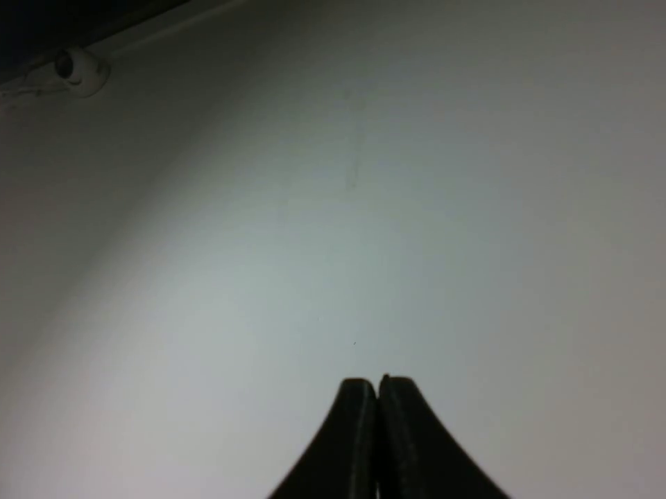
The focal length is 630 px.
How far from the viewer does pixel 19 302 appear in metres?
0.489

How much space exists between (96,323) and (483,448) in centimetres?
28.2

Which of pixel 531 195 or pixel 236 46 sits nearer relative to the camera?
pixel 531 195

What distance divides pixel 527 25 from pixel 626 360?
24.8 cm

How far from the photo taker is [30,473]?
0.388m

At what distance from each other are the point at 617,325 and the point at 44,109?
22.98 inches

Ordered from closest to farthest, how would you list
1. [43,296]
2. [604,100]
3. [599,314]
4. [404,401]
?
[404,401] < [599,314] < [604,100] < [43,296]

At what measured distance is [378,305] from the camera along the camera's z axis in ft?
1.137

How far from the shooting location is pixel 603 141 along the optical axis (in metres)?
0.344

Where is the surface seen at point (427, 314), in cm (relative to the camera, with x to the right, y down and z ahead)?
(5.0, 3.5, 33.0)

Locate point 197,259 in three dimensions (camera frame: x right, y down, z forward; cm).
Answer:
(-9.2, 0.7, 43.1)

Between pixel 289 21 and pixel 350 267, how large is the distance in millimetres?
279

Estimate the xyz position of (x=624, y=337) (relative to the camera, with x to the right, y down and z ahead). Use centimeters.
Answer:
(13.2, 4.0, 28.1)

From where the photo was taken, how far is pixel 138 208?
492mm

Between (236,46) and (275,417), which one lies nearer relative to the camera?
(275,417)

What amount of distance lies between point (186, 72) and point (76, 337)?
26.2 cm

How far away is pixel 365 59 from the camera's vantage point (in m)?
0.475

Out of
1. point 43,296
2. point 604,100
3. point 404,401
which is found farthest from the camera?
point 43,296

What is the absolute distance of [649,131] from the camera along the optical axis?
13.20 inches

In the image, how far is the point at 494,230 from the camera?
1.119ft

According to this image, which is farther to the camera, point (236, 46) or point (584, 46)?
point (236, 46)

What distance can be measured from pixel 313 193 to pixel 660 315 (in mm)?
223

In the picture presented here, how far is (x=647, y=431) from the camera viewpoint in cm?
25.6
